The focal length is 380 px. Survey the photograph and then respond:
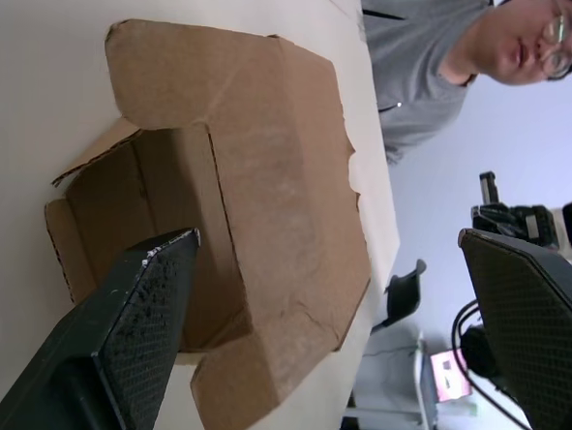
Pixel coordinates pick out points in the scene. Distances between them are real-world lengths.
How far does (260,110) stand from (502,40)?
87.5 centimetres

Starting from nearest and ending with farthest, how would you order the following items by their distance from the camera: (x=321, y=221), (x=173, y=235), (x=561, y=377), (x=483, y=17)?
(x=561, y=377) → (x=173, y=235) → (x=321, y=221) → (x=483, y=17)

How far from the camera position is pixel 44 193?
0.111m

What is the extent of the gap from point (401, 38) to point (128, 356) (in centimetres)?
90.2

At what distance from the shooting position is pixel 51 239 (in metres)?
0.111

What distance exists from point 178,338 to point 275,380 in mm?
31

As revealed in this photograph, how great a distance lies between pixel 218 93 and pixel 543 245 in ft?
1.029

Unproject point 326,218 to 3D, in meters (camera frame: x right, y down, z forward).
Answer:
(0.015, 0.001, 0.139)

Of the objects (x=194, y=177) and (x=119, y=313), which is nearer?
(x=119, y=313)

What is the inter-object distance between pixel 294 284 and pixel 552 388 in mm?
67

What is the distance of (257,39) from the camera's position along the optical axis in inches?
4.44

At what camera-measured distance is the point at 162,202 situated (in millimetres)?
108

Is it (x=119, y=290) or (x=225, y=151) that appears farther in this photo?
(x=225, y=151)

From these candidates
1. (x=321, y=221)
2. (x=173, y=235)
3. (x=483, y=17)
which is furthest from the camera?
(x=483, y=17)

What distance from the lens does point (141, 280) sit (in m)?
0.069

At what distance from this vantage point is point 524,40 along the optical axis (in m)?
0.760

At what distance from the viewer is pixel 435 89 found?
2.839 ft

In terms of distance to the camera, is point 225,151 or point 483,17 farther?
point 483,17

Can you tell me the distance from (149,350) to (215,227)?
0.037 meters

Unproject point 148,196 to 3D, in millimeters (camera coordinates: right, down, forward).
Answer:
(-39, -5, 110)

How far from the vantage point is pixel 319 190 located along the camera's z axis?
137 mm

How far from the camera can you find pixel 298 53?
137 millimetres

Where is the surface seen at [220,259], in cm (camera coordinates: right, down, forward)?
(-1.7, 1.2, 10.2)
